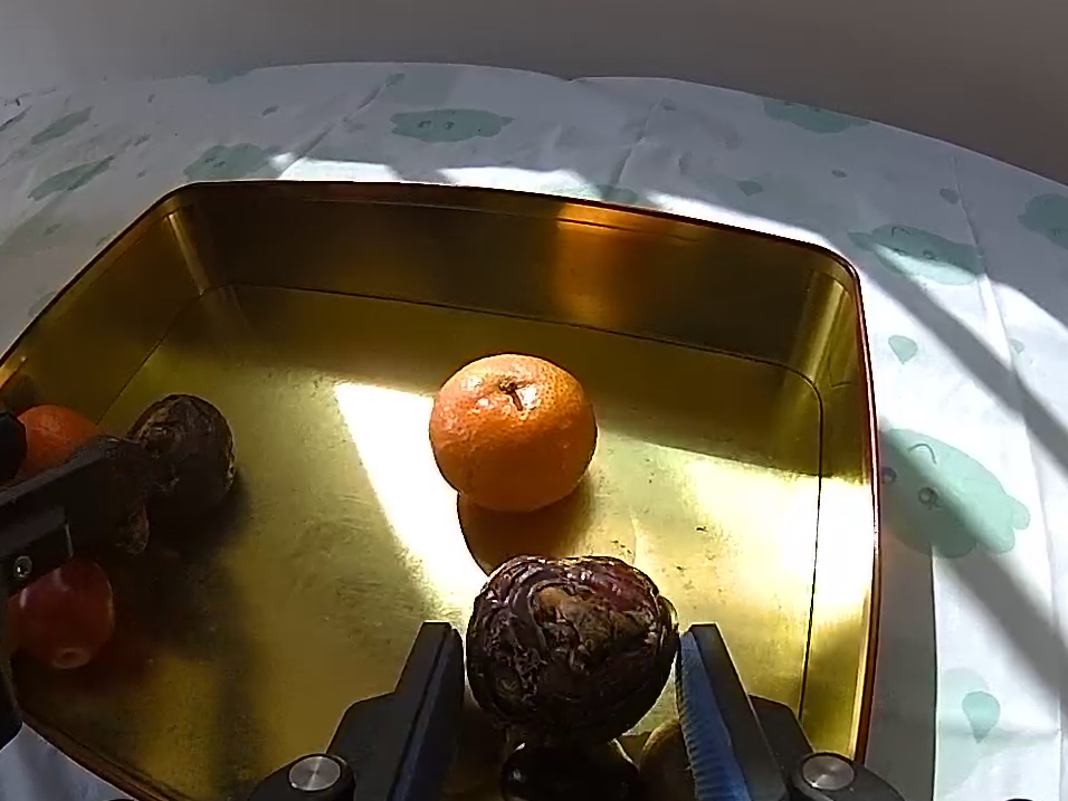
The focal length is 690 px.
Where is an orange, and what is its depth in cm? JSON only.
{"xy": [513, 427], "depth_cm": 15.9}
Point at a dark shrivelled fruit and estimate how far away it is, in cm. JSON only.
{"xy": [569, 644], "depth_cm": 10.2}
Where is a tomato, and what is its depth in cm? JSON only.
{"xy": [59, 618], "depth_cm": 13.4}
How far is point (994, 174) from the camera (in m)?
0.31
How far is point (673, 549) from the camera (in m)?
0.17
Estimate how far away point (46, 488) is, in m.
0.11
